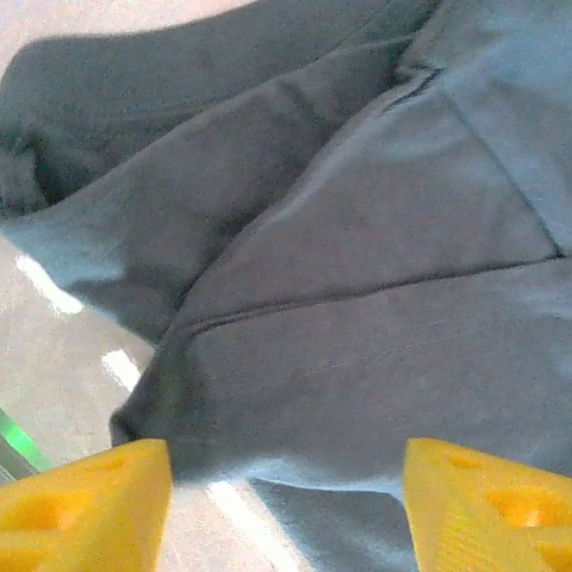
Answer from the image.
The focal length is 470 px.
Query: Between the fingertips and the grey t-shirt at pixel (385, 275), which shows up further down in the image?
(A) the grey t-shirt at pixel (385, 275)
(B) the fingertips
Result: B
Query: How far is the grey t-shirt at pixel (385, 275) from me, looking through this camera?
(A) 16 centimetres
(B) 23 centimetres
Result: A
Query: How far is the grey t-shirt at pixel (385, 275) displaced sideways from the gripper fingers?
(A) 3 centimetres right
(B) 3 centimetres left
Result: A
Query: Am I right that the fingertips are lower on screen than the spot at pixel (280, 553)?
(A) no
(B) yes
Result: A
